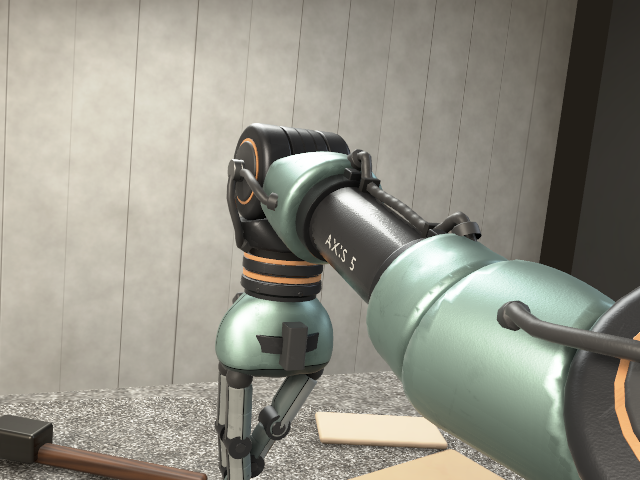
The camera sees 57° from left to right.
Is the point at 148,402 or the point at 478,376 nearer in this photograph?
the point at 478,376

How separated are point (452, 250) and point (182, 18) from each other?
2989 millimetres

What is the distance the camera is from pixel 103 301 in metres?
2.984

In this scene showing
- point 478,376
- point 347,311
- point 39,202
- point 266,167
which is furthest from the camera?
point 347,311

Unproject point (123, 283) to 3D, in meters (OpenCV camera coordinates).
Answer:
(-1.011, 0.224, 3.009)

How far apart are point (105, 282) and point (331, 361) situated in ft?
4.620

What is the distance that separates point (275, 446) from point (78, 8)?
7.890ft

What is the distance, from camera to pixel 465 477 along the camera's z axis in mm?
1058

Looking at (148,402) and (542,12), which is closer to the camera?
(148,402)

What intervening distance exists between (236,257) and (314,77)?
3.569ft

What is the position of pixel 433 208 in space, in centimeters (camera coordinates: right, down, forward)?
(71.7, -19.9, 369.9)

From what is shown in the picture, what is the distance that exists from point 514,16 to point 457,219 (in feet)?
12.809

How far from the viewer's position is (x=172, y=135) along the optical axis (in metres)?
2.993

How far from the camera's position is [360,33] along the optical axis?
3.318 meters

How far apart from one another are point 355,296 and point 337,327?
217 mm

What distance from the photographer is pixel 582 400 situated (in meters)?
0.169

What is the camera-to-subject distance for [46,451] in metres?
1.008

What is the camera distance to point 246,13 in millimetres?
3047

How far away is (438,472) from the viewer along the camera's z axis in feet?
3.499

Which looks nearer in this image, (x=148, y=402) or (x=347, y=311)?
(x=148, y=402)

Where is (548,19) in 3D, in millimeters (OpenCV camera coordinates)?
(1496, -1443, 3830)

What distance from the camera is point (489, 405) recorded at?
0.203 metres

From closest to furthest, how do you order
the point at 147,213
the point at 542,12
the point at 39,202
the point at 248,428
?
the point at 248,428
the point at 39,202
the point at 147,213
the point at 542,12
